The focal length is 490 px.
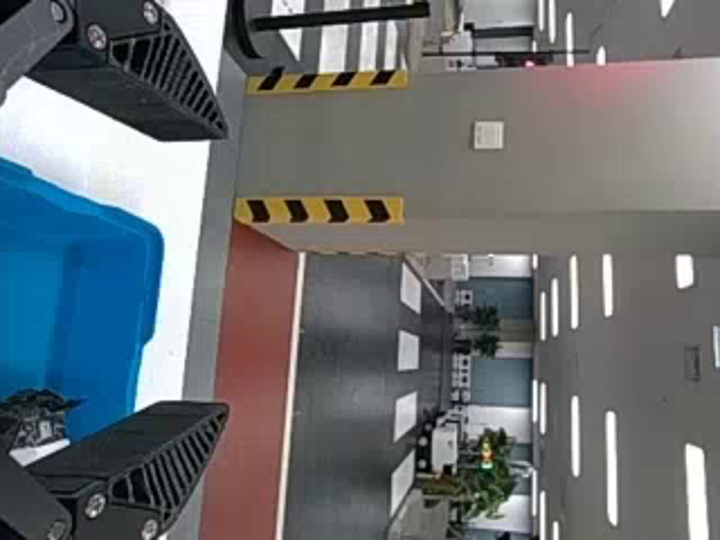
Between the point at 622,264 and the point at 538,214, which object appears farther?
the point at 622,264

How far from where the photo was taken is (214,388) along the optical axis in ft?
7.82

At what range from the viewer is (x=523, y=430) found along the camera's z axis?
11.61m

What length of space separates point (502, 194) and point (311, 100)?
1.01 metres

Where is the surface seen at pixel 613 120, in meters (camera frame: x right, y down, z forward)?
(1.064, -0.631, 1.957)

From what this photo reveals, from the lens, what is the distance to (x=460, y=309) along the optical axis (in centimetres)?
1272.5

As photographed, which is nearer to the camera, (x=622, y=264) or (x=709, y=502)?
(x=709, y=502)

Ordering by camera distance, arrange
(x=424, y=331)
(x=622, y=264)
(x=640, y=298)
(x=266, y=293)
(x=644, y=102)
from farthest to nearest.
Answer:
1. (x=424, y=331)
2. (x=622, y=264)
3. (x=640, y=298)
4. (x=266, y=293)
5. (x=644, y=102)

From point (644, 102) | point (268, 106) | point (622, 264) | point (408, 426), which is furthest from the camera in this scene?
point (408, 426)

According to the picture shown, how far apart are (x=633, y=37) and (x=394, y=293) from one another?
3984 mm

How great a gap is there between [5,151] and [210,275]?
176.6 centimetres

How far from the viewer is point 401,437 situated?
707.0 centimetres

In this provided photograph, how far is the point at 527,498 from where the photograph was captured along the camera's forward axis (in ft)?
34.11

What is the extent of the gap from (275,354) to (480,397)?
396.77 inches

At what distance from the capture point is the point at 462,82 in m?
2.16

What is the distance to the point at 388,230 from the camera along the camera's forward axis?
7.660ft

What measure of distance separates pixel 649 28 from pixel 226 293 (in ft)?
15.19

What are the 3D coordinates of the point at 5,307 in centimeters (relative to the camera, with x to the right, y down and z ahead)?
(-33.1, 3.5, 48.6)

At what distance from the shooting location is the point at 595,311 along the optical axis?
6.58 metres

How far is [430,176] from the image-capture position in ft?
6.92

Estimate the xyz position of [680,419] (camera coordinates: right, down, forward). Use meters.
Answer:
(2.517, 1.181, 3.611)

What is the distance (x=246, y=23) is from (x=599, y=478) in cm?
656.0

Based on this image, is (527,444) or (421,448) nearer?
(421,448)
